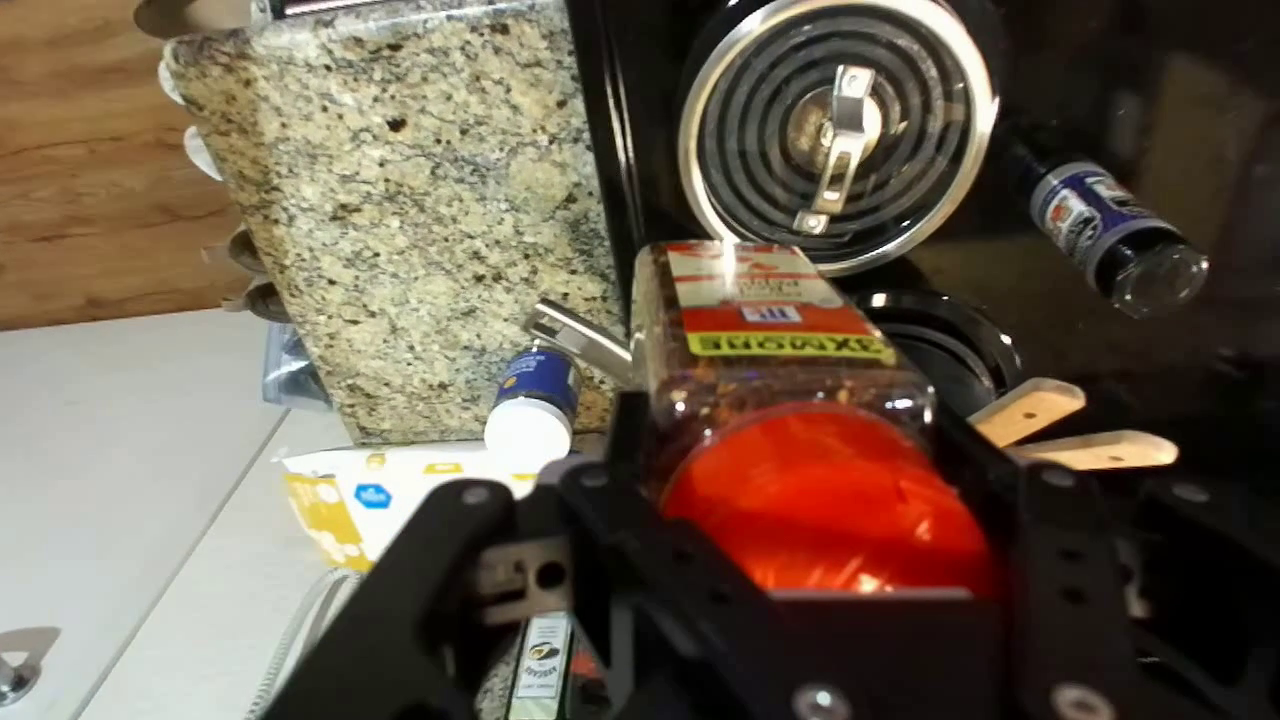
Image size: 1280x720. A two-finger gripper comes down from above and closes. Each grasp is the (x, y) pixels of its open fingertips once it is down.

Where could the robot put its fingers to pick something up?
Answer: [[1075, 296], [1184, 207]]

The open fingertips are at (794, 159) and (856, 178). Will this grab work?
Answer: Yes

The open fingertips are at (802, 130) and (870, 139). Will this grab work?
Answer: Yes

